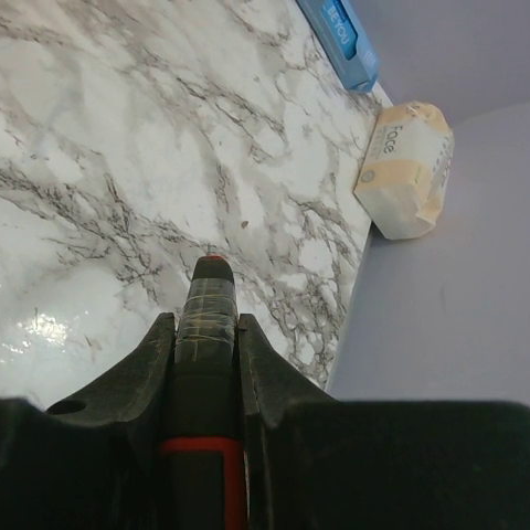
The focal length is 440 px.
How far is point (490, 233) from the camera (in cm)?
46.2
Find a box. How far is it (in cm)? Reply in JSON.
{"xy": [334, 21], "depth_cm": 45.6}
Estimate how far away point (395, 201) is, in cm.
48.1
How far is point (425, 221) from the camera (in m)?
0.502
